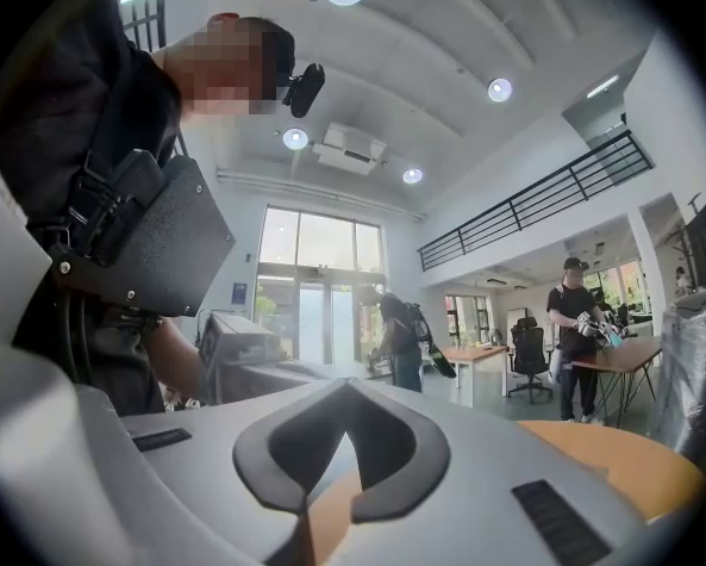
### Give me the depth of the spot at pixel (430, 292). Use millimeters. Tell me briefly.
From the viewpoint of this photo, the spot at pixel (430, 292) is 6856 mm away.

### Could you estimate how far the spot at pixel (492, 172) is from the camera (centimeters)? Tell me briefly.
The camera sees the spot at pixel (492, 172) at a depth of 407.4 cm.

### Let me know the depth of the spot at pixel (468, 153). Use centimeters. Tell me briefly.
The z-distance from the camera to the spot at pixel (468, 153) is 463.4 cm.

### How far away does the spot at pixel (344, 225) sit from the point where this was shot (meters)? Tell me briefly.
The estimated depth of the spot at pixel (344, 225) from the camera is 6.466 m.

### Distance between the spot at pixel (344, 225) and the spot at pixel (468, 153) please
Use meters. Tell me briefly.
distance from the spot at pixel (344, 225) to the spot at pixel (468, 153) is roughly 5.055 m

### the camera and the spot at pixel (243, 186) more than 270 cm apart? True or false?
True.

